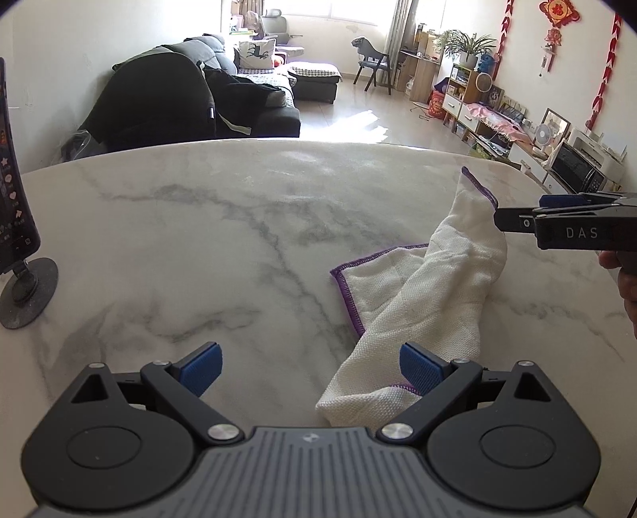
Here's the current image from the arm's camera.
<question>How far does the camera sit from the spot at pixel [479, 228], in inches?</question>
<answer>10.0in</answer>
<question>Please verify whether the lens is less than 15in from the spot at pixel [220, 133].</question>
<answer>no</answer>
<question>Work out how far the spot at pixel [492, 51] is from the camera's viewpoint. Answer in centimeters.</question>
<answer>199.1cm</answer>
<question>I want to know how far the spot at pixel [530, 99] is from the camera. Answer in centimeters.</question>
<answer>178.2cm</answer>
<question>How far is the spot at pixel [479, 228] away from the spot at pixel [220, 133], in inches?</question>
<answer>36.3in</answer>
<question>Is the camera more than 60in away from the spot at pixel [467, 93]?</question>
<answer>yes</answer>
